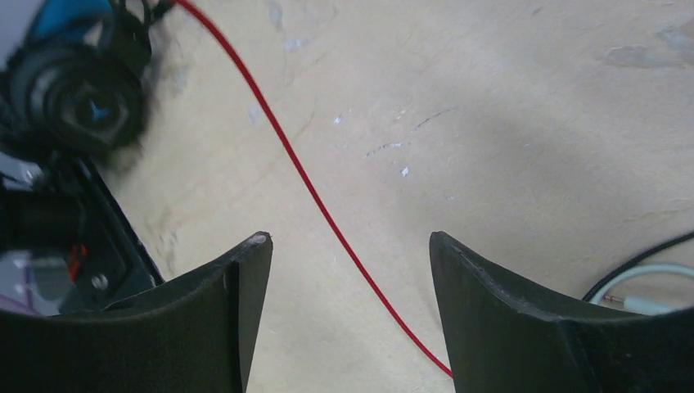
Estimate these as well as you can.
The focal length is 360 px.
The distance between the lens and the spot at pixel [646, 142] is 8.0 inches.
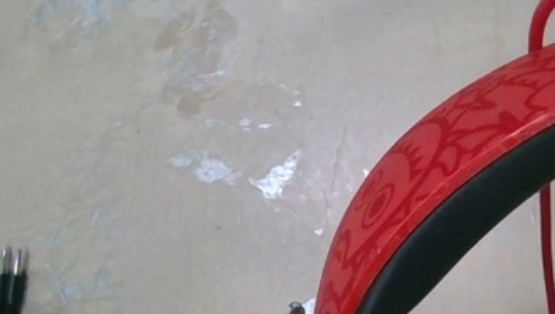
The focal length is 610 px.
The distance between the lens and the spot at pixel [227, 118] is 12.8 inches.
